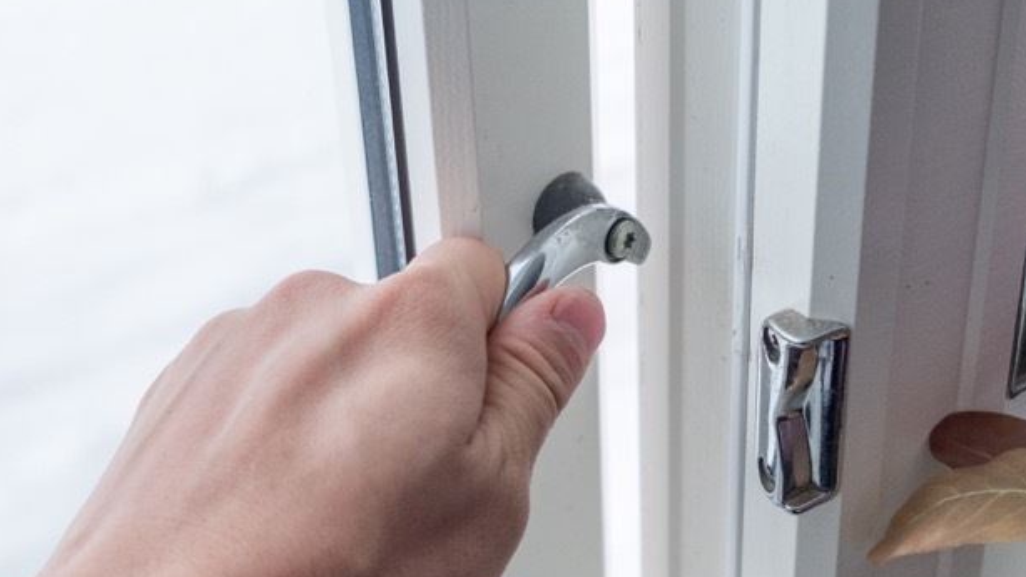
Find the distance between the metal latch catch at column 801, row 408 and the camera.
Estimated at 64.2 centimetres.
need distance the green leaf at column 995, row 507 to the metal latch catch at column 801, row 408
Just about 7.0 centimetres.
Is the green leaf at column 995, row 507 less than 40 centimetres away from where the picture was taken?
Nope.
